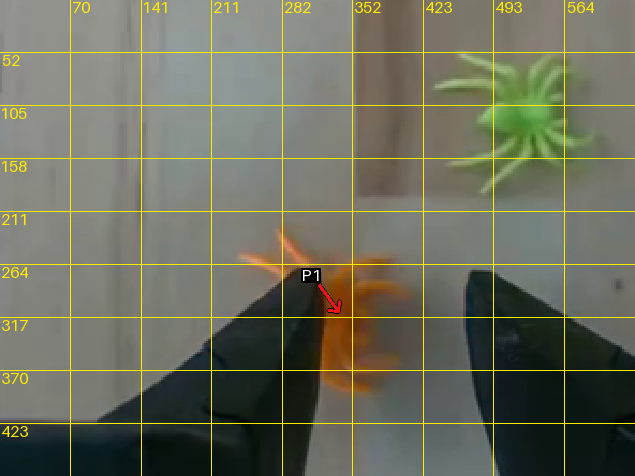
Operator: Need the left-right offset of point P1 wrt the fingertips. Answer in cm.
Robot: 1.1 centimeters to the left.
